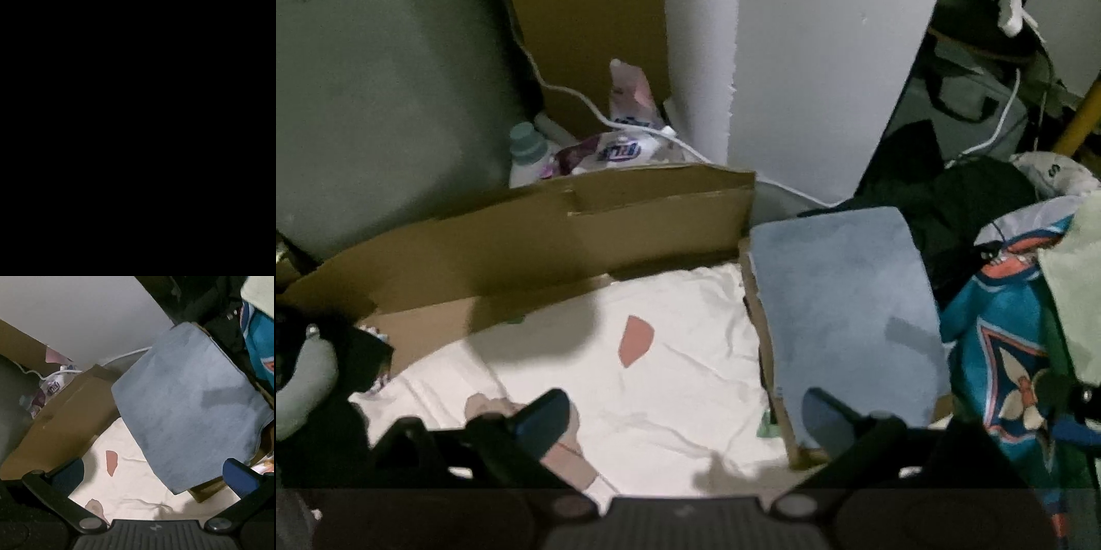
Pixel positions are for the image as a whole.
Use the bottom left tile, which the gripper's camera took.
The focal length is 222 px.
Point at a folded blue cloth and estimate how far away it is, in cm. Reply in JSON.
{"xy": [189, 402], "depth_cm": 42.6}
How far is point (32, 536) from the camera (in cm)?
4.6
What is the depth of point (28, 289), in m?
0.314
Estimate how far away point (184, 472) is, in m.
0.409
